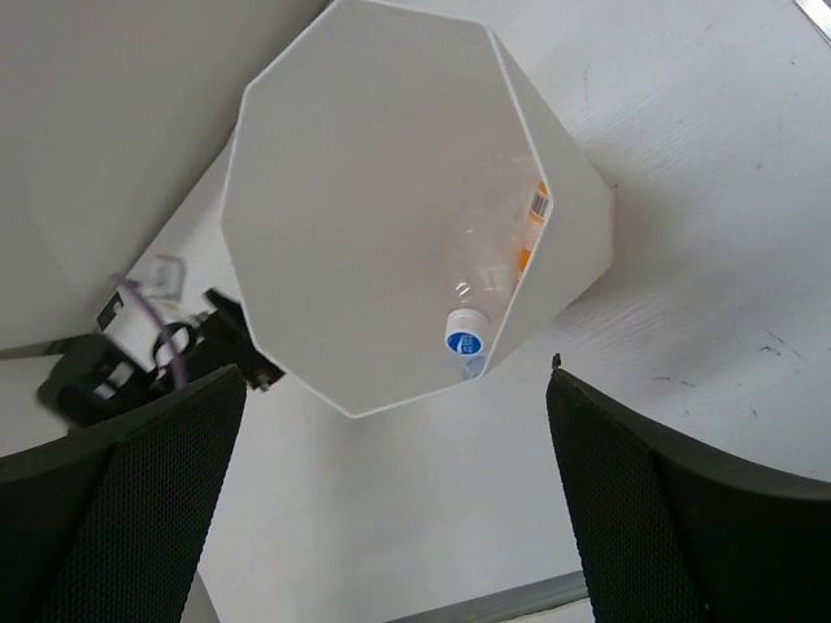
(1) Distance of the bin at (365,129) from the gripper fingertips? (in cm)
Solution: 25.1
